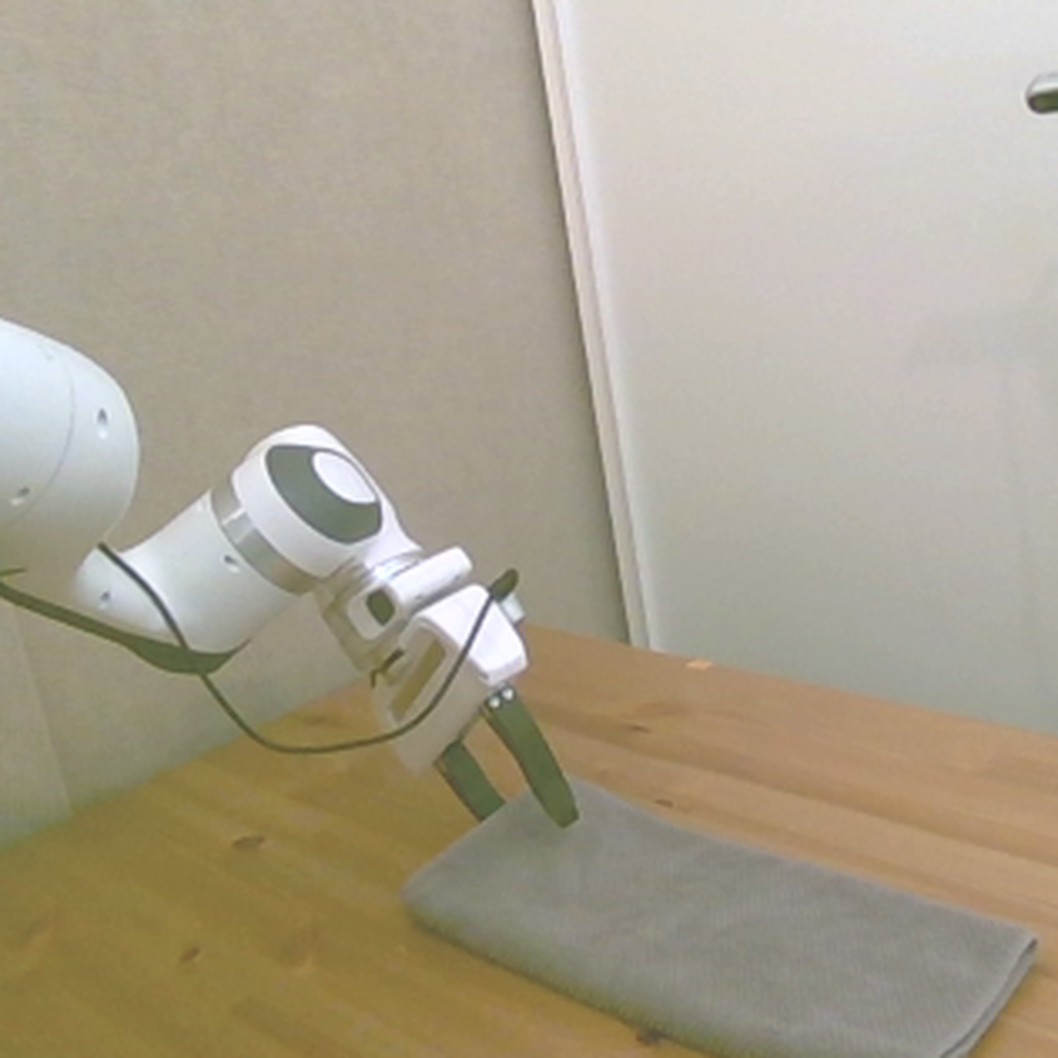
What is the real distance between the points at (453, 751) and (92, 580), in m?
0.30
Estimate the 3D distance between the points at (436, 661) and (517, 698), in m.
0.06
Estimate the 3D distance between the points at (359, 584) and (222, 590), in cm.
10.1
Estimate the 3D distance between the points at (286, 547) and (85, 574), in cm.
12.2
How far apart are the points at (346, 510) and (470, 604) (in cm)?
10.3
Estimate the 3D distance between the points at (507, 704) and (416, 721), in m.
0.11
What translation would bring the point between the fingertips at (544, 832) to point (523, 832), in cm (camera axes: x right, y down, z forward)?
-1.9, 1.0, 3.6
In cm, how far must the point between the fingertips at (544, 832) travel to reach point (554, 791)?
5.3
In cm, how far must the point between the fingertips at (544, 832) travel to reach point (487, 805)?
5.7
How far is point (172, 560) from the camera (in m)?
0.86
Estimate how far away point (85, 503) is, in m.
0.68
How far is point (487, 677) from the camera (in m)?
0.87
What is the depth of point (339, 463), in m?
0.91
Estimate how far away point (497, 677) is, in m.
0.88
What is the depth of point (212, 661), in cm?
89.1
